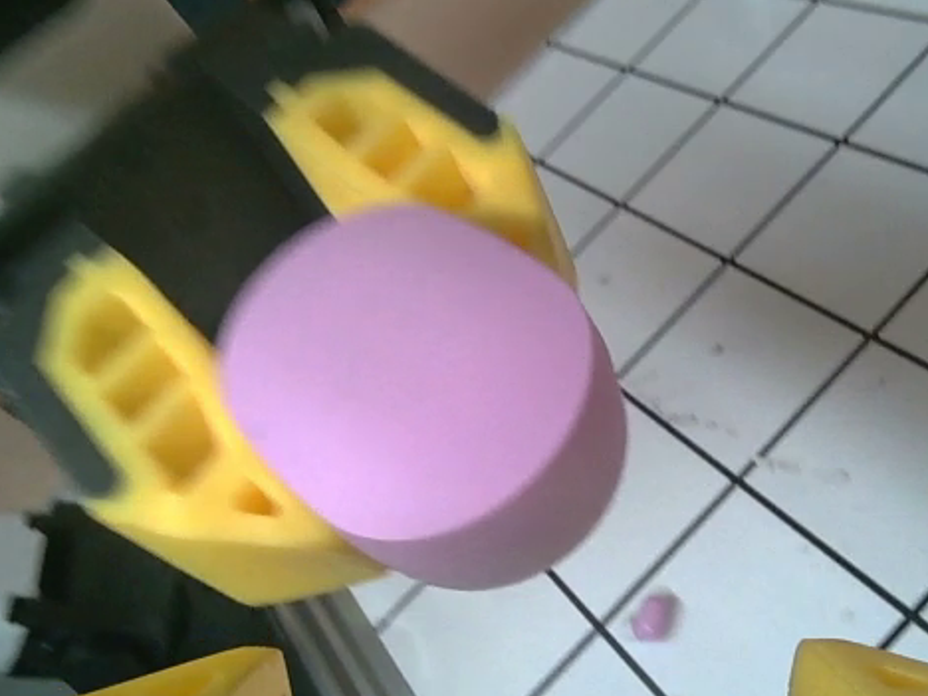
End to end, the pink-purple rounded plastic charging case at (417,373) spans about 5.6 centimetres.
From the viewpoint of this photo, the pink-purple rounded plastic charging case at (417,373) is 9.2 centimetres away.
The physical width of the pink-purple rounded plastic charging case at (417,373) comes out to 3.9 centimetres.
